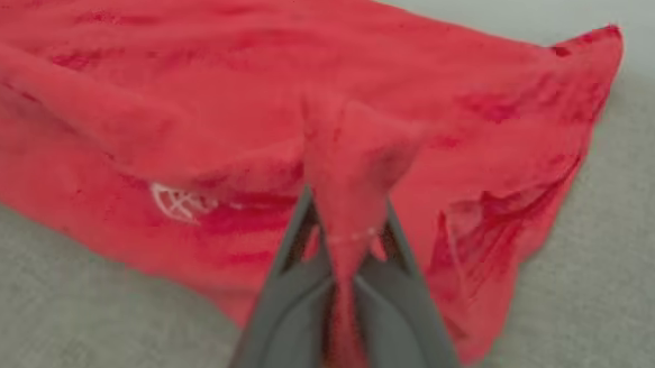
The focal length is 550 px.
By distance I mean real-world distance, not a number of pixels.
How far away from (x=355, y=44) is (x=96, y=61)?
13.9 centimetres

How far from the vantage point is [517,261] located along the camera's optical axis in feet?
0.685

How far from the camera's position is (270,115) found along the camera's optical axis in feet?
0.815

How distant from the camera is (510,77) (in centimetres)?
28.5

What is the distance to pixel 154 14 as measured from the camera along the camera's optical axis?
310 millimetres

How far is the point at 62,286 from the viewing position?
204mm

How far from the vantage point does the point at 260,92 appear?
268 millimetres

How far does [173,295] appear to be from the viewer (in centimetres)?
20.1

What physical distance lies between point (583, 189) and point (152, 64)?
0.715 ft

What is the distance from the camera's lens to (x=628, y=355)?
0.190m

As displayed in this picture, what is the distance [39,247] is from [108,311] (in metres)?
0.043

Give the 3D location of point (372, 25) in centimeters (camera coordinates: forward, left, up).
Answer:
(33.0, -2.7, 9.7)

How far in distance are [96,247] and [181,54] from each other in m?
0.121

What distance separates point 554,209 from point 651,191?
5.0 cm

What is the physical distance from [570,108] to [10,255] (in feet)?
0.861

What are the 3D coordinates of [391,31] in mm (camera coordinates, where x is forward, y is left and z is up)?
(328, -38, 93)

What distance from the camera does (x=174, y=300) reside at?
0.657ft

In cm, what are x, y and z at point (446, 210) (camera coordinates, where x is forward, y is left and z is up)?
(21.4, -4.6, -1.0)
